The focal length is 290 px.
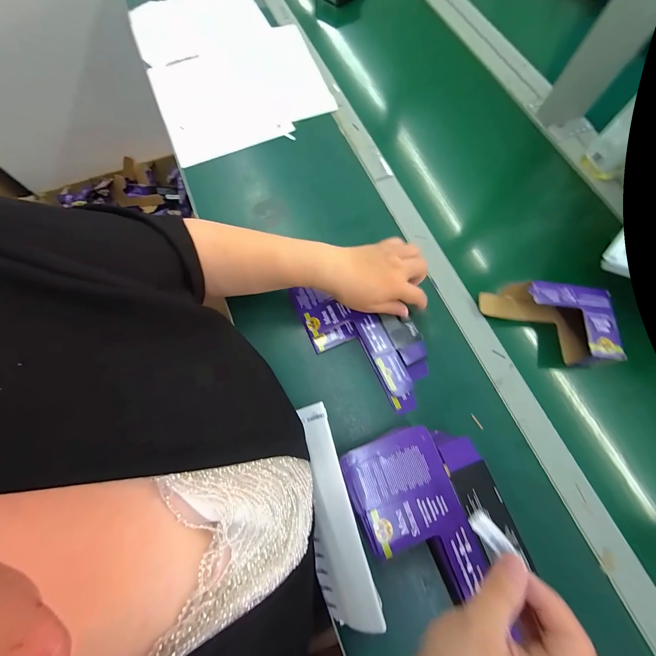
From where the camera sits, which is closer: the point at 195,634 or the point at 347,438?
the point at 195,634

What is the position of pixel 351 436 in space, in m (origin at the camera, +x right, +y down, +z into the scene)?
(0.029, 0.136, 0.364)

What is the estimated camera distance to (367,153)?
53.2cm

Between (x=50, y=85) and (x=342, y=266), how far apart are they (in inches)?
67.01

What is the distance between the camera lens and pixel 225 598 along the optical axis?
0.612 ft

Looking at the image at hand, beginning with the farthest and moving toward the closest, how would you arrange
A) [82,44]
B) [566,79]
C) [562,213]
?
[82,44] → [562,213] → [566,79]

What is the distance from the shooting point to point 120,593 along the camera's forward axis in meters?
0.162

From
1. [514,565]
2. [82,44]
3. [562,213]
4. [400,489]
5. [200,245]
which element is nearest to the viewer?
[514,565]

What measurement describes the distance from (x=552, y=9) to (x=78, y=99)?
5.554 feet

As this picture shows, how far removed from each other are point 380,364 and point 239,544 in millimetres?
249

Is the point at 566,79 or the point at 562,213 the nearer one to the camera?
the point at 566,79

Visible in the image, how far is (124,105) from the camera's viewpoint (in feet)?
4.069

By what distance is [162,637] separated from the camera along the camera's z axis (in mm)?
165

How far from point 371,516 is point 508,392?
0.243 meters

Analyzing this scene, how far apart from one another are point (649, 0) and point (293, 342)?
0.684m

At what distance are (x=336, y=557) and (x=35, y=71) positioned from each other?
1.898 metres

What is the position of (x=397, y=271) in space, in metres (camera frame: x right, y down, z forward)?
(0.083, -0.067, 0.347)

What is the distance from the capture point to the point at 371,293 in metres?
0.343

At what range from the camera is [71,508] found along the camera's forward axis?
0.155m

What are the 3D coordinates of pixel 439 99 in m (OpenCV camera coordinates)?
(0.340, -0.698, 0.889)

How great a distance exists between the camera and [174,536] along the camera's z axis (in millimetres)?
191

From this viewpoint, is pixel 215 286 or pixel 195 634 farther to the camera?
pixel 215 286

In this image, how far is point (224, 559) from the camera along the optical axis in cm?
20.1
